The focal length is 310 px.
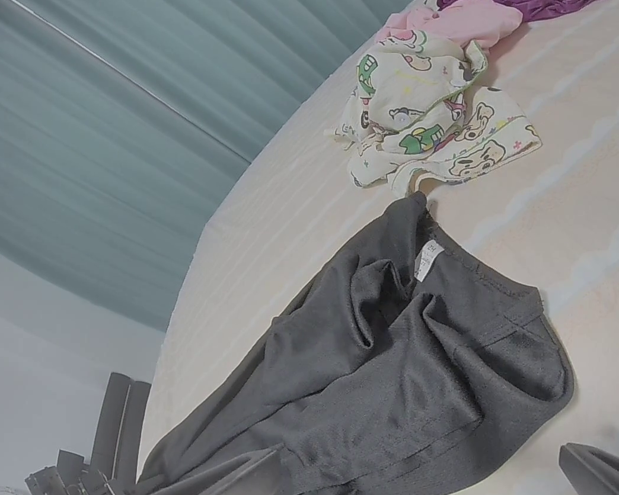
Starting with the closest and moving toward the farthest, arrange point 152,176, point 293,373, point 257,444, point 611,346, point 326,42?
point 611,346 < point 293,373 < point 257,444 < point 326,42 < point 152,176

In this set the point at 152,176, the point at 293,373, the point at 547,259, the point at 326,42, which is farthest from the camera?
the point at 152,176

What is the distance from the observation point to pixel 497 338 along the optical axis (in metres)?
0.130

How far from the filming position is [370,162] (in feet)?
1.051

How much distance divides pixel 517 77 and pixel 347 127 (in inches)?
8.00

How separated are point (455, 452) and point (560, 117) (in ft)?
0.822

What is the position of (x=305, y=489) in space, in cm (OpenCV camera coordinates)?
(-1.2, 14.5, 15.7)

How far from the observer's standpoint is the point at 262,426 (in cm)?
26.5

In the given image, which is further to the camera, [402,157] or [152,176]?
[152,176]

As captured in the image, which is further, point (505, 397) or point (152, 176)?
point (152, 176)

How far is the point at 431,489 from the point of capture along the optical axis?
0.379ft

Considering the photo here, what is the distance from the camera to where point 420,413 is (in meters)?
0.135

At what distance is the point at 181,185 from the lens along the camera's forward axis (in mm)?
1877

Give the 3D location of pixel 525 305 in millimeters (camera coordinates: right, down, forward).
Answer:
(107, 27, 126)

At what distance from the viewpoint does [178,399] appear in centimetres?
60.4

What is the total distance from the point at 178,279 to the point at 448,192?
2347 millimetres

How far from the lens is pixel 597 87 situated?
163mm

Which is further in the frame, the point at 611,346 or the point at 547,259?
the point at 547,259

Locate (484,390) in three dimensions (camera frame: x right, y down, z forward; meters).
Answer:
(0.075, 0.063, 0.110)

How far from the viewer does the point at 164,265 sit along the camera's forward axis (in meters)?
2.218

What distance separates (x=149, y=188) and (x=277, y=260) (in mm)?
1721

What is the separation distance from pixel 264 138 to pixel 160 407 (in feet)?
4.584

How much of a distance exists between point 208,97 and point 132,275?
4.486ft
